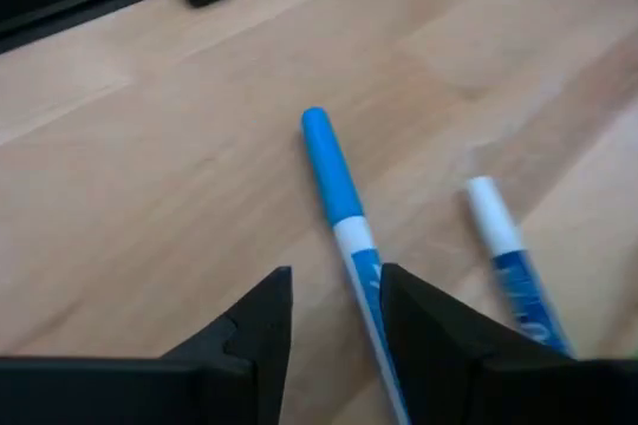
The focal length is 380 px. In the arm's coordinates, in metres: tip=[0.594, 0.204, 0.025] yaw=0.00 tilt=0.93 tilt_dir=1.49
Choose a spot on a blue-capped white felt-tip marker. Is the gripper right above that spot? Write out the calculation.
Blue-capped white felt-tip marker: at (344, 230)
Where the gripper would land: (333, 278)
Error right in the picture: about 0.001 m
Error up in the picture: about 0.010 m
Picture right, in the arm's axes = (cos(yaw), sin(yaw)) = (cos(0.00), sin(0.00)) = (1.000, 0.000)
Picture up, in the arm's axes = (-sin(yaw), cos(yaw)) = (0.000, 1.000)
Move = error right * picture right + error up * picture up = 0.001 * (1.000, 0.000) + 0.010 * (0.000, 1.000) = (0.001, 0.010) m
Goal = tip + move = (0.594, 0.204) + (0.001, 0.010) = (0.595, 0.214) m
Distance to move = sqrt(0.001^2 + 0.010^2) = 0.010 m
Lined up (within 0.02 m)? 0.010 < 0.02, so yes
